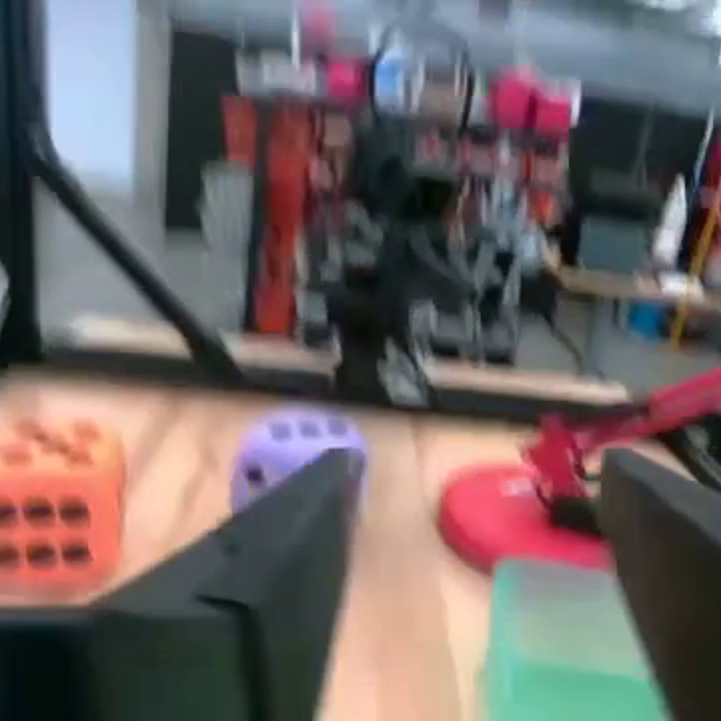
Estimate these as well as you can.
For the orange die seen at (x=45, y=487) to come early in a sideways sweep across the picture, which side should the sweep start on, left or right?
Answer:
left
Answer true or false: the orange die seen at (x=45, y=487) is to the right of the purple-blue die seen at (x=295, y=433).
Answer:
false
